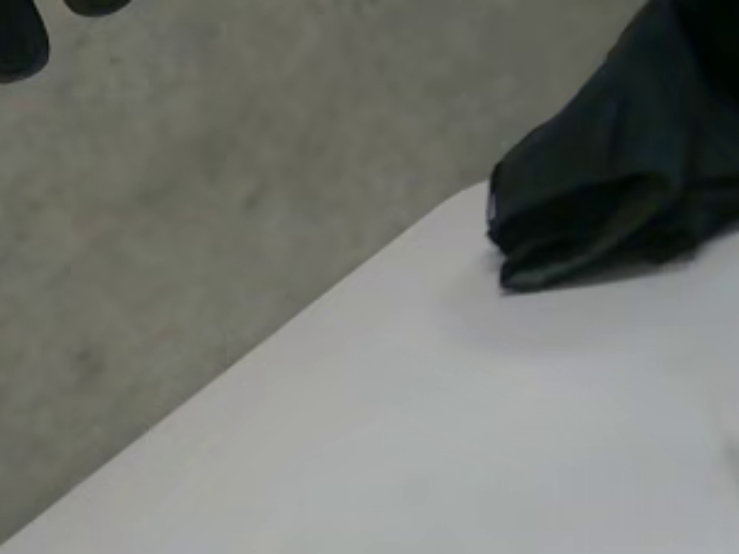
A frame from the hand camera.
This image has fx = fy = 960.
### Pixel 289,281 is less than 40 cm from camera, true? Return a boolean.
False

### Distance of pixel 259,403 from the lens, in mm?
689 mm or so.

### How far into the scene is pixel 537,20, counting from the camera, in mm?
Its depth is about 1100 mm.

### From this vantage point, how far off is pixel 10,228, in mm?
It's roughly 708 mm from the lens.

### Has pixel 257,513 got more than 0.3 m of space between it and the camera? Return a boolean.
True

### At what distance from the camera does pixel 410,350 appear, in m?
Depth: 0.642 m.

